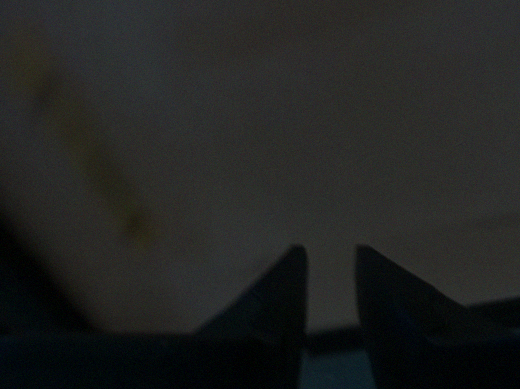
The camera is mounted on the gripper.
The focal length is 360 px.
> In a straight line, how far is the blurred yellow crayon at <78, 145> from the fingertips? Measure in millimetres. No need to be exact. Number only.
119
